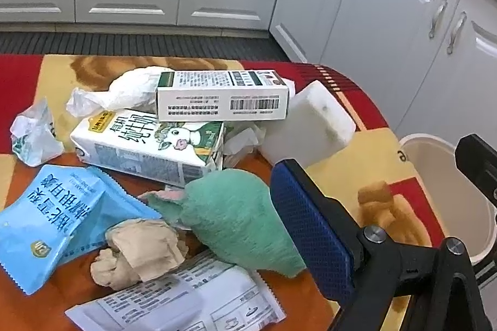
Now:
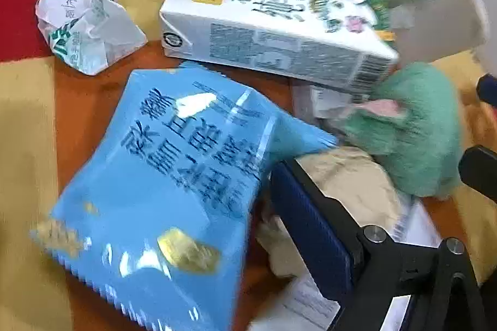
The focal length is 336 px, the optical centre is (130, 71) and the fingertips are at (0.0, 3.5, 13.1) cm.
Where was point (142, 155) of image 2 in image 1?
[35, 203]
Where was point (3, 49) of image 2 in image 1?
out of view
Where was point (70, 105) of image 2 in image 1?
[18, 182]
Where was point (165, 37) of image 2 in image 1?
[76, 150]
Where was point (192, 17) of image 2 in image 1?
[85, 140]
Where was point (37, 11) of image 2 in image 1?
[11, 127]
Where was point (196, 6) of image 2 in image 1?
[88, 133]
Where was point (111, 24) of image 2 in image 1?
[45, 140]
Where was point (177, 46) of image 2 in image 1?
[82, 156]
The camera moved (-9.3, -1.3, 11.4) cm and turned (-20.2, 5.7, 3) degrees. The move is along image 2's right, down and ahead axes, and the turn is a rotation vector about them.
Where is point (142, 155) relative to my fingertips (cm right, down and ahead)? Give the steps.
In image 1: (35, 203)
Lens distortion: too large to triangulate
Depth: about 12.0 cm
Right of the camera = (x - centre x) * depth / focal length = (142 - 130) * 12.0 / 336 = 0.4 cm
Down from the camera = (y - centre y) * depth / focal length = (155 - 71) * 12.0 / 336 = 3.0 cm
From the fingertips = (right, down, depth) - fingertips = (0.4, 3.0, 12.0) - (0.0, 3.5, 13.1) = (0.4, -0.5, -1.1) cm
Between the fingers? yes
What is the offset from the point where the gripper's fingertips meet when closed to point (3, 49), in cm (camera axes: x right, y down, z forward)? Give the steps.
In image 1: out of view, so can't triangulate
Depth: about 18.0 cm
Right of the camera: about -7.2 cm
Down from the camera: about -1.3 cm
From the fingertips = (right, down, depth) - fingertips = (-7.2, -1.3, 18.0) - (0.0, 3.5, 13.1) = (-7.2, -4.8, 4.9) cm
Between the fingers? no
